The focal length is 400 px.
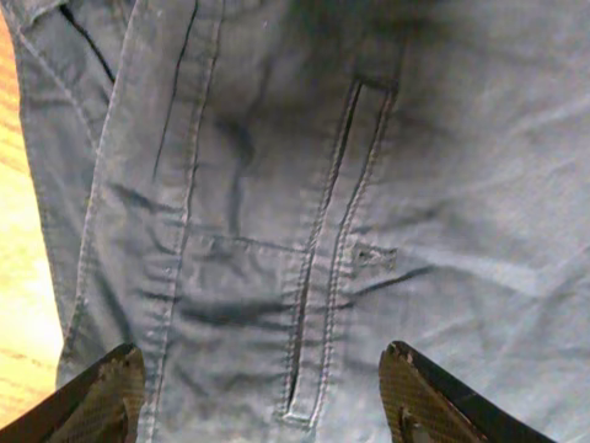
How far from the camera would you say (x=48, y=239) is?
16.6 centimetres

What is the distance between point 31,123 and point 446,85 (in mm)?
177

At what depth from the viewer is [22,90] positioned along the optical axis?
15.3cm

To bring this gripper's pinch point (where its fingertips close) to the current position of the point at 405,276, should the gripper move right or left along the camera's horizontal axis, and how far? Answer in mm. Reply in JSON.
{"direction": "right", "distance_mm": 60}

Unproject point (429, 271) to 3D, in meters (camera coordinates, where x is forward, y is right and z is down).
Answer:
(0.193, 0.063, 0.024)

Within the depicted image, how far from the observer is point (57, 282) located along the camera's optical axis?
170 mm

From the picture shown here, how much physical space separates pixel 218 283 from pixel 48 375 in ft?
0.302

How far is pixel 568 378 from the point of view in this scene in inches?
8.48

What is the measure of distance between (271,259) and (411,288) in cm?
6.9

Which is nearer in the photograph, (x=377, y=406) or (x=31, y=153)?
(x=31, y=153)

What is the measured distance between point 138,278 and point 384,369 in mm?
121

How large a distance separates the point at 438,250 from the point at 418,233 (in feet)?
0.043

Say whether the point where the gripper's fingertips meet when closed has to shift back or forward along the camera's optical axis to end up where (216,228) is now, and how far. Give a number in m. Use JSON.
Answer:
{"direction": "forward", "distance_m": 0.081}

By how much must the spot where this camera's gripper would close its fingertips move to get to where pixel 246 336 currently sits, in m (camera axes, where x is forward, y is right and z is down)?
(0.092, -0.015, 0.020)

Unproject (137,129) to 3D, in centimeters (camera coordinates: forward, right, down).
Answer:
(16.3, -6.6, -3.8)

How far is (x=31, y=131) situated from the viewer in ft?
0.514

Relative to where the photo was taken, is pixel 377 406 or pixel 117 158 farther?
pixel 377 406

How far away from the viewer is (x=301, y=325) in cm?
19.0

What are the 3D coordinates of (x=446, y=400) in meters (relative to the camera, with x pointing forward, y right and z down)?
(0.066, 0.024, 0.029)

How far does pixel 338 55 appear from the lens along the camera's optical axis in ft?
0.554

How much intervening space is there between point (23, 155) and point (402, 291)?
0.586 ft

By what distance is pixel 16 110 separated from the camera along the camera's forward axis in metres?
0.154

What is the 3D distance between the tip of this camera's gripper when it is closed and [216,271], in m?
0.089

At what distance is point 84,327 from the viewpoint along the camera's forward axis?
0.577ft

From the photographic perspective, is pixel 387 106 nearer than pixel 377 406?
Yes
